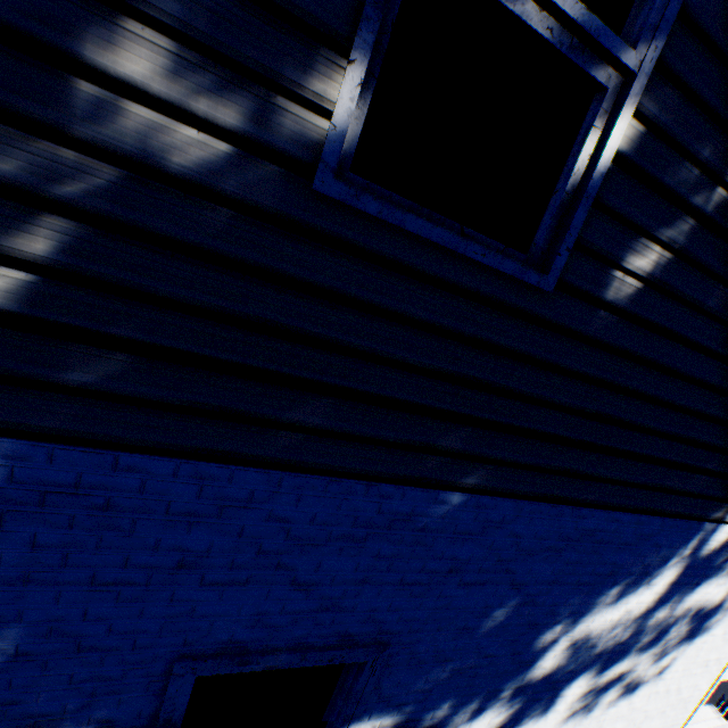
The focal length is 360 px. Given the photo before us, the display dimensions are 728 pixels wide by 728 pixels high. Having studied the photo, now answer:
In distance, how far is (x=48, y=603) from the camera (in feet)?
4.17

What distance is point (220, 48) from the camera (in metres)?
0.95

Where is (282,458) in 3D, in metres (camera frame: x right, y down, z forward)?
(-0.31, 0.36, 1.37)

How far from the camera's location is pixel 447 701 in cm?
224

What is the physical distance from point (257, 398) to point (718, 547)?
3.56m

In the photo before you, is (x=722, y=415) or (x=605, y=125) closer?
(x=605, y=125)

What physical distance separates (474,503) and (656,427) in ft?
3.81

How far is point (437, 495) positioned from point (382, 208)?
1244 mm

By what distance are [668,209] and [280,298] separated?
168 centimetres

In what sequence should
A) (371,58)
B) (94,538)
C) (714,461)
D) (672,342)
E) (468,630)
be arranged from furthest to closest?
1. (714,461)
2. (468,630)
3. (672,342)
4. (94,538)
5. (371,58)

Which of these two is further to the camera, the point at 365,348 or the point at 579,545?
the point at 579,545

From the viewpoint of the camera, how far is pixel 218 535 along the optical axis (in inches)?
54.9

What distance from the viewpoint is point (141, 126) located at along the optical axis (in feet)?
3.11

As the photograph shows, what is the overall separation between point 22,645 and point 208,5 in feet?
6.90

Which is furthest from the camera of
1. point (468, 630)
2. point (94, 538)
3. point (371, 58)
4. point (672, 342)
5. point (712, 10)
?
point (468, 630)

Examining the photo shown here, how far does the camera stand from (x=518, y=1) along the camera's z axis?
3.81ft

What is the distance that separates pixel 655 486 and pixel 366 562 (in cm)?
183

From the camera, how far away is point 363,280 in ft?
4.11

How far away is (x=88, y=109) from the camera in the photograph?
0.91 meters

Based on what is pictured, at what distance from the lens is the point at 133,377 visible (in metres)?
1.13

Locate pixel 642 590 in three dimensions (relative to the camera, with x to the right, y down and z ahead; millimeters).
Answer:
(1955, 1595, 2559)

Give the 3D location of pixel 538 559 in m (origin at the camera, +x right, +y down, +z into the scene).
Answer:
(0.99, 1.11, 2.07)

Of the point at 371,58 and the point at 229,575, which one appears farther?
the point at 229,575
